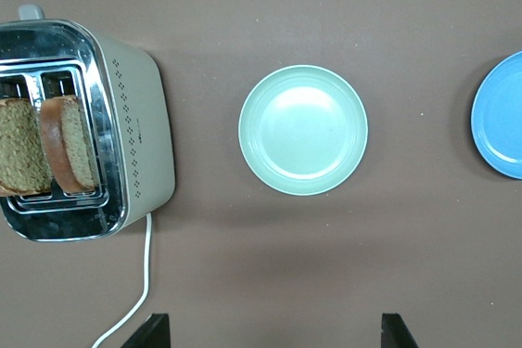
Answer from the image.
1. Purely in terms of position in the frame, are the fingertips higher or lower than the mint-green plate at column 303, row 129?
In the frame, the fingertips appear lower than the mint-green plate at column 303, row 129.
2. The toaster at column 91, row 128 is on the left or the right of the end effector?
For the toaster at column 91, row 128, it's left.
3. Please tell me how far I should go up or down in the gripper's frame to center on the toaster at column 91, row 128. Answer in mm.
The TCP, moving up or down in the gripper's frame to center on the toaster at column 91, row 128, needs to go 104 mm up.
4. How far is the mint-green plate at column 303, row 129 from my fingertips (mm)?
The mint-green plate at column 303, row 129 is 434 mm away.
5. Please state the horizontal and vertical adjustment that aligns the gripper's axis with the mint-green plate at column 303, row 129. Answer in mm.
Shift 16 mm to the right and 114 mm up.
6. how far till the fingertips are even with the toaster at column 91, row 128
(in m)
It's 0.245 m.
